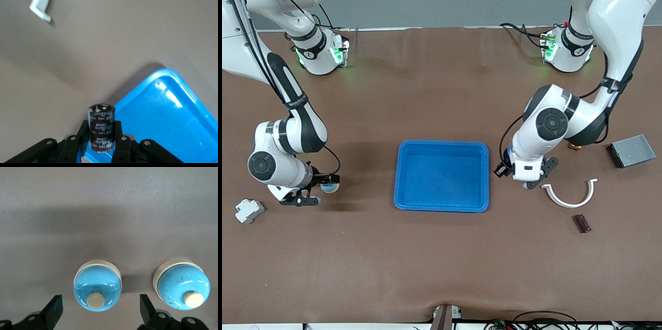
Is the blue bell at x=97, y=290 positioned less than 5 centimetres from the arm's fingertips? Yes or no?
Yes.

